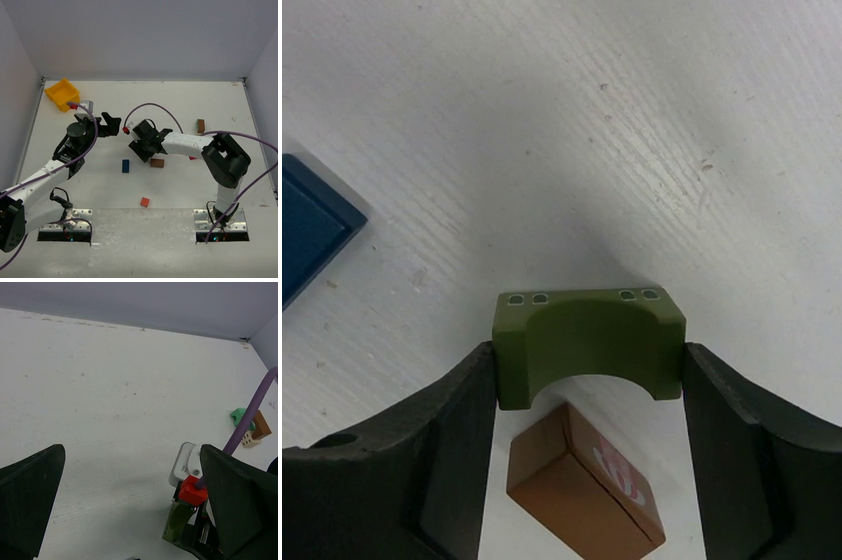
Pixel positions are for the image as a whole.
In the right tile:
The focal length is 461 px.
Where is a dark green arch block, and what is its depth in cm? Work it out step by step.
Location: (590, 341)
Endpoints: (496, 352), (684, 344)
Span in pixels = sqrt((684 - 496)**2 + (352 - 344)**2) = 188 px
True span ~ 5.8 cm
Depth = focal length * true span / span in pixels = 461 * 5.8 / 188 = 14.2 cm
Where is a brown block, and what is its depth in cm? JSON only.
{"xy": [584, 490], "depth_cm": 15.9}
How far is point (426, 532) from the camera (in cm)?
7.6
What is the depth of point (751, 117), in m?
0.15
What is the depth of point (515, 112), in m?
0.14
